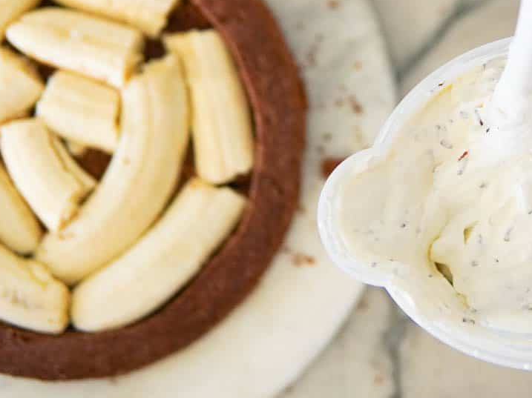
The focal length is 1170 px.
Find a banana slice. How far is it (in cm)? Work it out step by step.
Position in the image: (128, 175)
Endpoints: (70, 284), (178, 61)
Size in the image = sqrt((178 - 70)^2 + (284 - 61)^2) = 248 px
Real size: about 13.4 cm
Depth = focal length * real size / size in the image = 1170 * 13.4 / 248 = 63.2 cm
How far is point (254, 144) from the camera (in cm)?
63.9
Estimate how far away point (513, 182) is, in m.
0.501
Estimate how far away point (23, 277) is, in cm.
62.4
